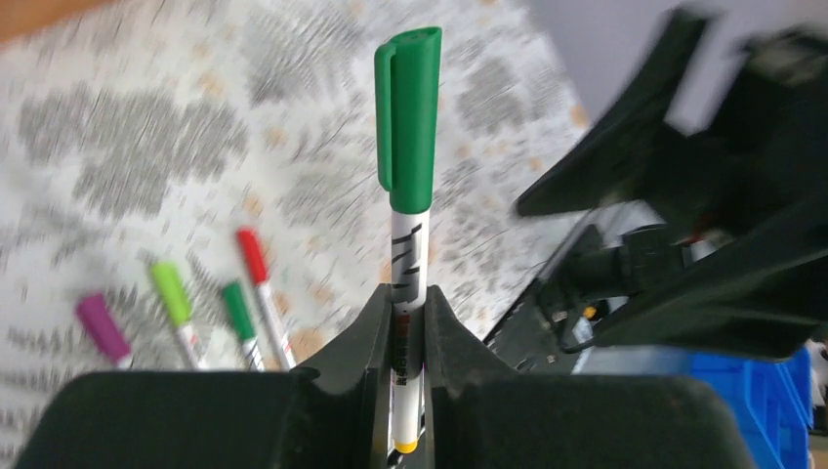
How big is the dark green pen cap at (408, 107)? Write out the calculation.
Actual size ≈ 4.0 cm
Opposite edges: (408, 31), (408, 213)
Size in pixels = 213 - 31 = 182 px
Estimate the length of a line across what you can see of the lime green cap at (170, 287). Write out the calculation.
Actual size ≈ 4.1 cm
Opposite edges: (159, 262), (186, 322)
Size in pixels = √((186 - 159)² + (322 - 262)²) = 66 px
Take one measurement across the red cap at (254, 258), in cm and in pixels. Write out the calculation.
Actual size ≈ 4.1 cm
Opposite edges: (244, 227), (262, 282)
Size in pixels = √((262 - 244)² + (282 - 227)²) = 58 px
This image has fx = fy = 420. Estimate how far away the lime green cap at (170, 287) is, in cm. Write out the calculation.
Depth = focal length × actual size / size in pixels = 420 × 4.1 / 66 = 26.1 cm
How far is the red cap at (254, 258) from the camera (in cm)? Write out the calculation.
Depth = focal length × actual size / size in pixels = 420 × 4.1 / 58 = 29.7 cm
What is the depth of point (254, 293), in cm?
30.2
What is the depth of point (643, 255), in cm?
46.6
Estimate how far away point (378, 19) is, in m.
0.440
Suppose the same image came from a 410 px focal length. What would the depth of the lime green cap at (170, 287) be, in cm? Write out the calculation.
Depth = focal length × actual size / size in pixels = 410 × 4.1 / 66 = 25.5 cm
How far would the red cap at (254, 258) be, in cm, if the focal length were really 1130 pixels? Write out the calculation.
Depth = focal length × actual size / size in pixels = 1130 × 4.1 / 58 = 79.9 cm
